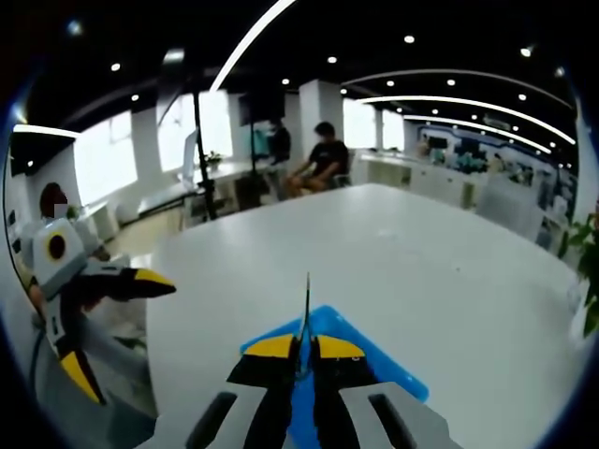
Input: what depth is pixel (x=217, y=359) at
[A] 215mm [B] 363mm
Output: [A]
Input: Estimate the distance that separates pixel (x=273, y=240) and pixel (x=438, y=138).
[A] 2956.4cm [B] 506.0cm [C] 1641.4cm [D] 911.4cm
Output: [B]
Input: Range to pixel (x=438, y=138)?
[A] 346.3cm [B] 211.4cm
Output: [A]
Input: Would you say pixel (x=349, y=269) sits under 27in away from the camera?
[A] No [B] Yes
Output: [B]
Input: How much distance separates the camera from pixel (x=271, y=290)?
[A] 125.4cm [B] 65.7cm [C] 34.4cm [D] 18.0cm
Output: [C]
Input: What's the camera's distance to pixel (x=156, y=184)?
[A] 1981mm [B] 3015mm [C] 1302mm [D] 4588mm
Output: [B]
